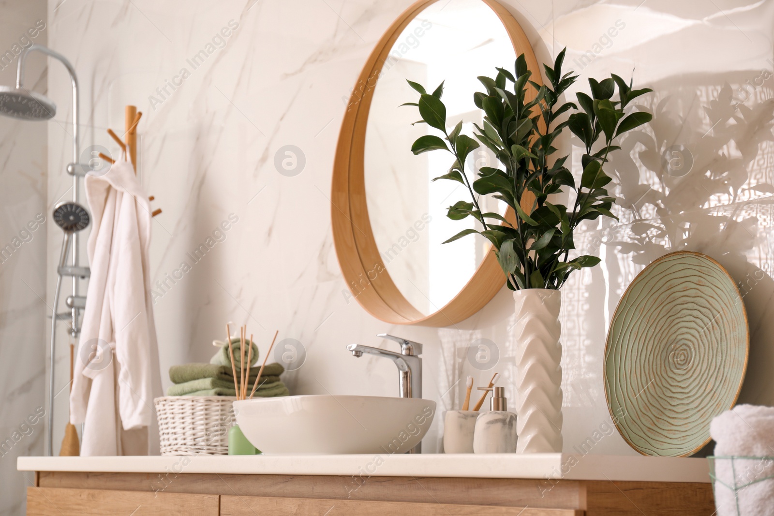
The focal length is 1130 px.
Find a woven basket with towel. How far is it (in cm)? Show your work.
Location: (209, 402)
Opposite edges: (161, 442), (280, 364)
Apparent span = sqrt((280 - 161)^2 + (442 - 364)^2) = 142 px
Actual span ≈ 30.3 cm
Distance = focal length * actual span / apparent span = 1130 * 30.3 / 142 = 241.1 cm
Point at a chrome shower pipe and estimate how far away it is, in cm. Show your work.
Location: (75, 199)
Opposite edges: (50, 453), (53, 51)
Apparent span = sqrt((53 - 50)^2 + (453 - 51)^2) = 402 px
Actual span ≈ 112.3 cm
Distance = focal length * actual span / apparent span = 1130 * 112.3 / 402 = 315.7 cm
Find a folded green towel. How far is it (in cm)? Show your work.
Location: (225, 390)
Opposite edges: (168, 394), (289, 390)
Apparent span = sqrt((289 - 168)^2 + (394 - 390)^2) = 121 px
Actual span ≈ 26.3 cm
Distance = focal length * actual span / apparent span = 1130 * 26.3 / 121 = 245.6 cm
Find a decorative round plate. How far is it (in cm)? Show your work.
Location: (676, 353)
Opposite edges: (654, 454), (697, 253)
Apparent span = sqrt((697 - 654)^2 + (454 - 253)^2) = 206 px
Actual span ≈ 33.8 cm
Distance = focal length * actual span / apparent span = 1130 * 33.8 / 206 = 185.4 cm
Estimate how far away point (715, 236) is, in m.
1.856
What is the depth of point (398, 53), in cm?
239.5
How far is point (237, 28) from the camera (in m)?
2.941
